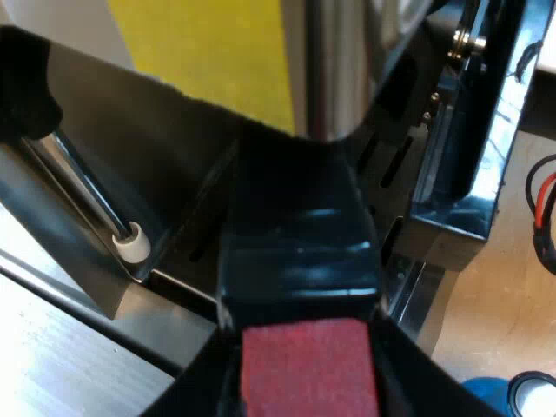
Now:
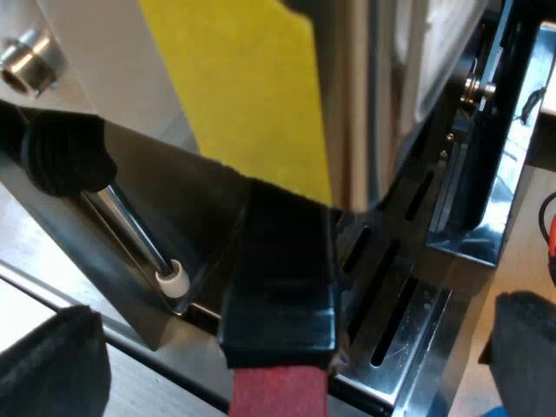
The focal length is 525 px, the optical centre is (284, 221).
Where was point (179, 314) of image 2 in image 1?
[139, 281]
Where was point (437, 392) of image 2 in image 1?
hidden
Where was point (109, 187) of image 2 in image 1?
[54, 134]
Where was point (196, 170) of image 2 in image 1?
[158, 126]
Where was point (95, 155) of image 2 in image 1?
[36, 96]
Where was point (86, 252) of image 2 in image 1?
[32, 209]
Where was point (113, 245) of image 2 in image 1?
[63, 203]
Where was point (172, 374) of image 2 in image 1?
[131, 344]
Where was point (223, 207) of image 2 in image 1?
[189, 168]
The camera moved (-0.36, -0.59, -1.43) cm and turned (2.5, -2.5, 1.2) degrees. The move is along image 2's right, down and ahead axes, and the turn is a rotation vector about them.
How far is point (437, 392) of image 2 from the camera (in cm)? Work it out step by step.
Same point in image 1: hidden, so can't triangulate
Estimated depth ≈ 23.6 cm
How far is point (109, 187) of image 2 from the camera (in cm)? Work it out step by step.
Same point in image 1: (54, 134)
Lens distortion: small
Corrected for the turn = (54, 134) rotated by (-2.5, 2.5, -1.2) degrees = (81, 163)
Disparity in x = 81 - 109 = -28 px
Pixels from centre = 81 - 284 = -203 px
Depth = (focal length * move right - pixels from centre * move ahead) / disparity = (525 * (-0.36) - (-203) * (-1.43)) / (-28) = (-189 - 290.29) / (-28) = -479.29 / (-28) = 17.1 cm
